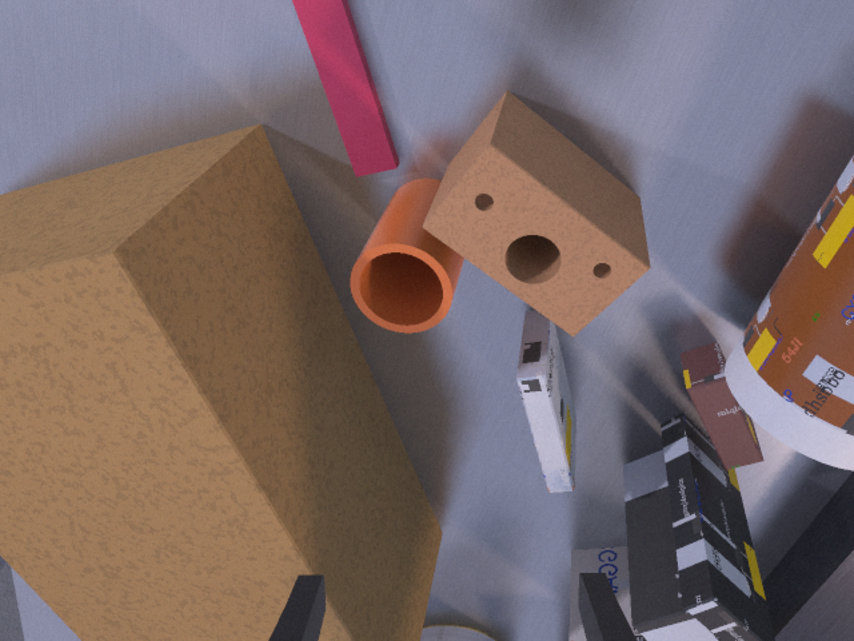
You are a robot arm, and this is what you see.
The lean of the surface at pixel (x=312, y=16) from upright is 90 deg.
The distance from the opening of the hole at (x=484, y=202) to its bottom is 0.4 centimetres.
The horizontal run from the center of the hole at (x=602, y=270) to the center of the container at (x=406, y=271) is 7.0 centimetres.
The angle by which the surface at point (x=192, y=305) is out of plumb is 0 deg.
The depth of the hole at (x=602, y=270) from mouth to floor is 0.5 centimetres.
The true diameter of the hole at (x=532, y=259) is 1.9 centimetres.
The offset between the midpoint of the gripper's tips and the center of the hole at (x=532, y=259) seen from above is 0.7 centimetres.
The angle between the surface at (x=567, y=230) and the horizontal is 0 deg.
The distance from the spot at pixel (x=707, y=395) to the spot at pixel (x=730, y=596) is 7.7 centimetres.
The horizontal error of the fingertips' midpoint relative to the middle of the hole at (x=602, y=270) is 3.0 centimetres.
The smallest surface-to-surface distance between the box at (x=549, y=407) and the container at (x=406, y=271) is 4.1 centimetres.
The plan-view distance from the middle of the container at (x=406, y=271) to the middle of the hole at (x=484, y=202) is 4.5 centimetres.
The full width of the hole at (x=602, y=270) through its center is 0.6 centimetres.
